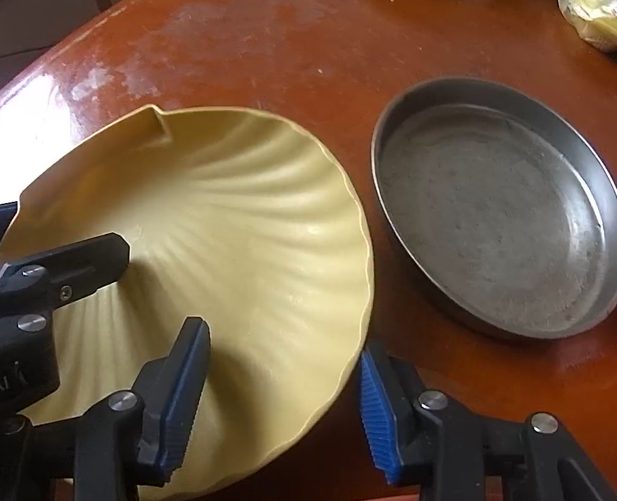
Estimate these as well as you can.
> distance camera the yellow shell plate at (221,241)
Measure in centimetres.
14.4 centimetres
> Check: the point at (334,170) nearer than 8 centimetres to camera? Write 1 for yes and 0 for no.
0
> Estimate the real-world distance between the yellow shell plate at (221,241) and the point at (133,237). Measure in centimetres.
3.8 centimetres
